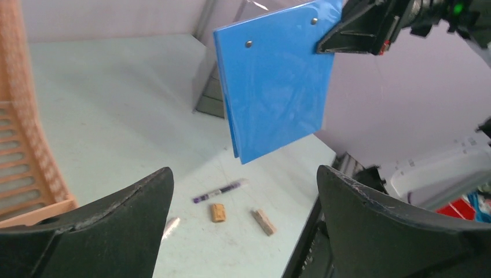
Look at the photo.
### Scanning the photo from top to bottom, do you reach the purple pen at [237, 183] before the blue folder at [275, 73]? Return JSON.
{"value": "no"}

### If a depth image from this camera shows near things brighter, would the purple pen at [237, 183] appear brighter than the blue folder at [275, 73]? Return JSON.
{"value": "no"}

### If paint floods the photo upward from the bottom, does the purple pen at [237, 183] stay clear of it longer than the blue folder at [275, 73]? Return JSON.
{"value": "no"}

